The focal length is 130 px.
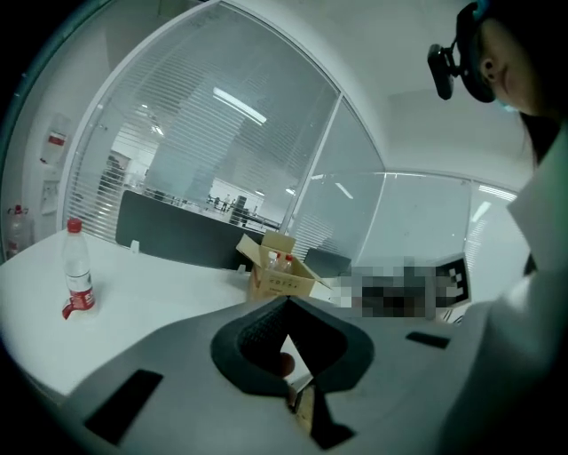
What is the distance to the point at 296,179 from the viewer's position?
33.78 inches

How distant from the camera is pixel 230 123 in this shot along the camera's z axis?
1.804 feet

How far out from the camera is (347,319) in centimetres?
6.5

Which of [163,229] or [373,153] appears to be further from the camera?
[373,153]

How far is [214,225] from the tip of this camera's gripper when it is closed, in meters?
0.60

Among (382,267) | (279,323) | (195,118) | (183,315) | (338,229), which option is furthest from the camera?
(382,267)

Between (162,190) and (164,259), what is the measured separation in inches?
12.57

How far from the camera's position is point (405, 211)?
1.35 m

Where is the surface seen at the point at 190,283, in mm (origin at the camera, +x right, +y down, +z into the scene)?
(-378, 218, 442)

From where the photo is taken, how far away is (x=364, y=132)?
3.798 feet

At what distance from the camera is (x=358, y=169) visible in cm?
121.2

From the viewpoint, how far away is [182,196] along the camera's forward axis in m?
0.54

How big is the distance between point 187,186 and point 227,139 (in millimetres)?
303

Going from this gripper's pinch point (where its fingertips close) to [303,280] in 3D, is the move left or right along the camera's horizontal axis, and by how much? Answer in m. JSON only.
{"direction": "right", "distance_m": 0.051}

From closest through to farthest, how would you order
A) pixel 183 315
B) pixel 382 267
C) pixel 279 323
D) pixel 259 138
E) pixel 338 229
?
1. pixel 279 323
2. pixel 183 315
3. pixel 259 138
4. pixel 338 229
5. pixel 382 267

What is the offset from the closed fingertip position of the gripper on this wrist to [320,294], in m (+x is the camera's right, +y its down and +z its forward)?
(0.229, 0.397, 0.737)

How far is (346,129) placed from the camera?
38.96 inches

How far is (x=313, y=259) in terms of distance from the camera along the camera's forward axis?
42.10 inches

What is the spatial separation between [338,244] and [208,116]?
4.625 ft

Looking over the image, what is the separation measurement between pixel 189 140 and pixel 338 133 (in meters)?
1.08

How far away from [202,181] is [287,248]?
0.55m

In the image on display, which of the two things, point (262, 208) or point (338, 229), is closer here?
point (262, 208)

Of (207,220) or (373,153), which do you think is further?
(373,153)

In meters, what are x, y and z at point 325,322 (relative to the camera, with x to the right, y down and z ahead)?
(0.022, 0.052, 0.064)

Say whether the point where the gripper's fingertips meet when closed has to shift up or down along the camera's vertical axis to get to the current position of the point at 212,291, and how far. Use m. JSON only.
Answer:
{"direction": "down", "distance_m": 0.200}

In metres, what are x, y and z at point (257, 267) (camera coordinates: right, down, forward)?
(-0.101, 0.137, 0.463)

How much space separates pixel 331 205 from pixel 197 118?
1.07 meters
